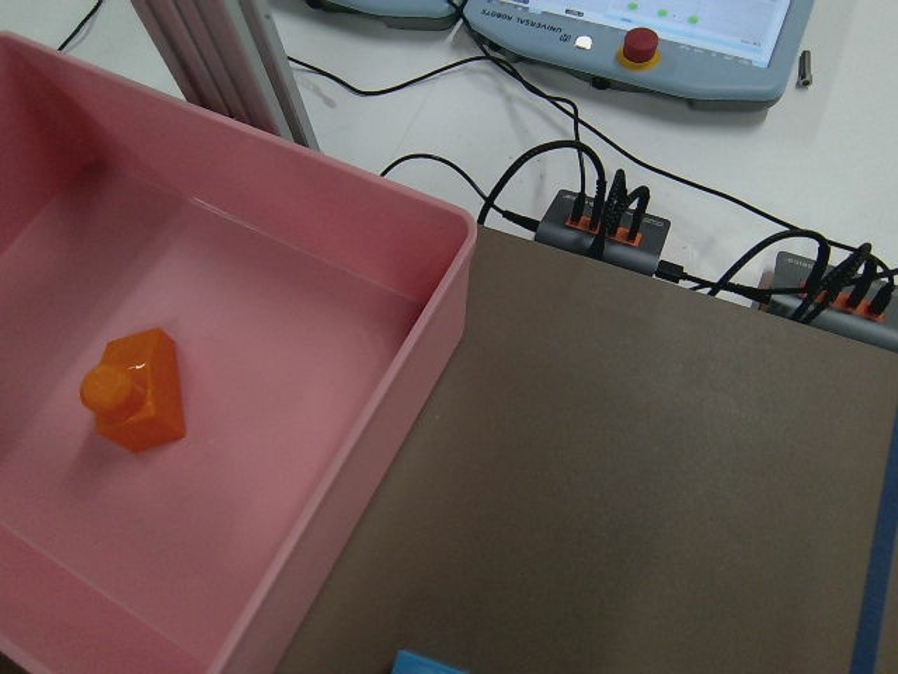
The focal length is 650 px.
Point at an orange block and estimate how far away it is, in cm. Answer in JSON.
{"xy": [132, 392], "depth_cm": 32.0}
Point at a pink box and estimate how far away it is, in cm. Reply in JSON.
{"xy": [303, 280], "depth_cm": 40.4}
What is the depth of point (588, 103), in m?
0.594
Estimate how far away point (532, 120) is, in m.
0.593
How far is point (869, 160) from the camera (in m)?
0.547
